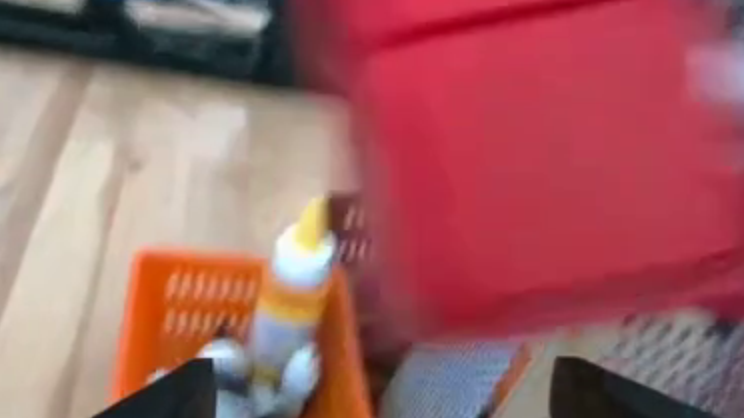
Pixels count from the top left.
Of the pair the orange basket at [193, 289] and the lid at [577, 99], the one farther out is the orange basket.
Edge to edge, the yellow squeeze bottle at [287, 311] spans 31mm.
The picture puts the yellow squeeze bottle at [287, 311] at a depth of 315mm.
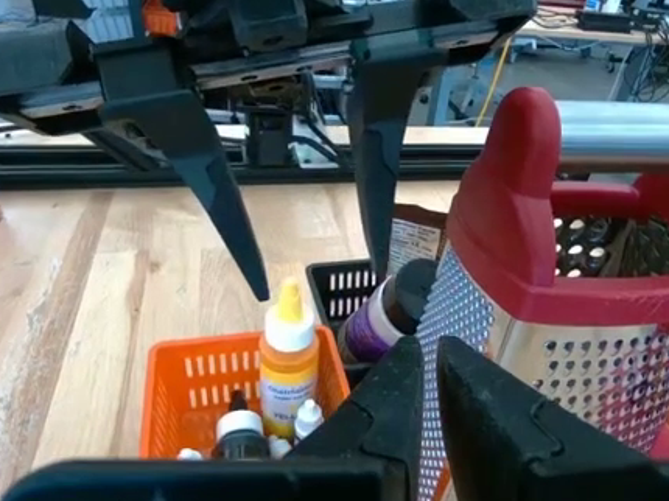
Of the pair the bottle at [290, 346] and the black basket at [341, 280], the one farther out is the black basket.
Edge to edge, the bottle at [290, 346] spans 31mm.
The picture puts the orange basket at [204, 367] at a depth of 321mm.
